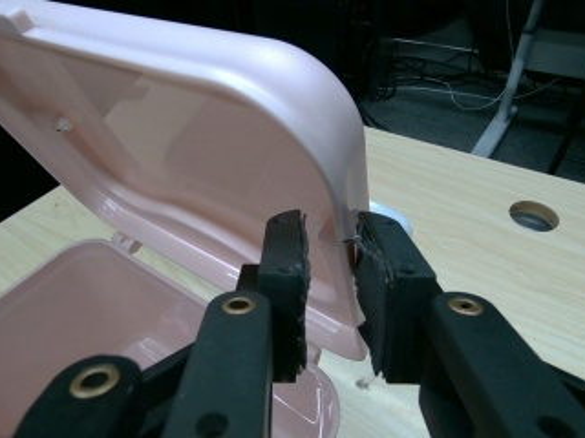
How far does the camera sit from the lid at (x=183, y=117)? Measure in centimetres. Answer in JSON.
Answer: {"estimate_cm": 17.6}
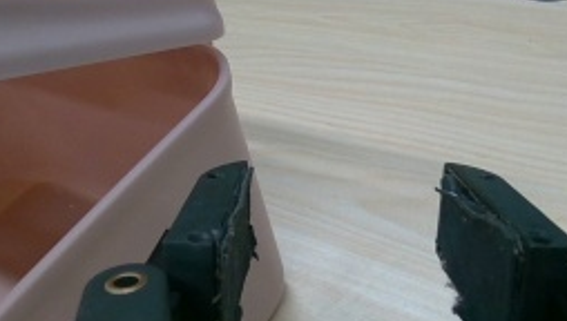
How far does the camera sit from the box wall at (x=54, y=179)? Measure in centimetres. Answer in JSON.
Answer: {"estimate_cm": 32.1}
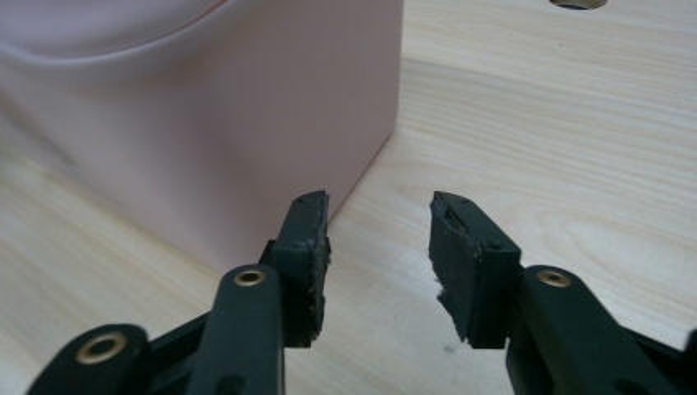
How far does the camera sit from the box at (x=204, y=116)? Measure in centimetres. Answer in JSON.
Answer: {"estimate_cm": 9.9}
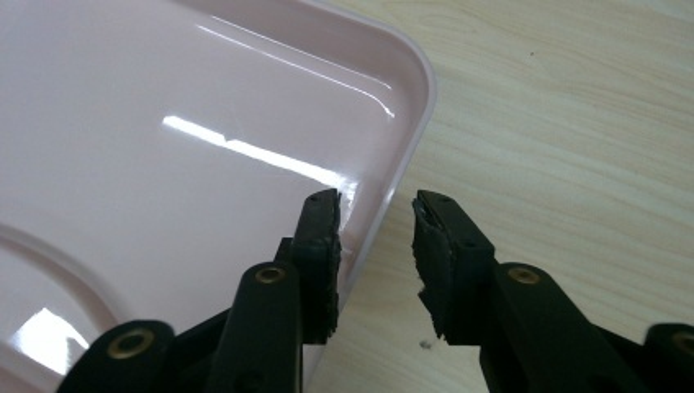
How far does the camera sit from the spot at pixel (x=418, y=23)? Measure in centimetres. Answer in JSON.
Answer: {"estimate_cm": 22.9}
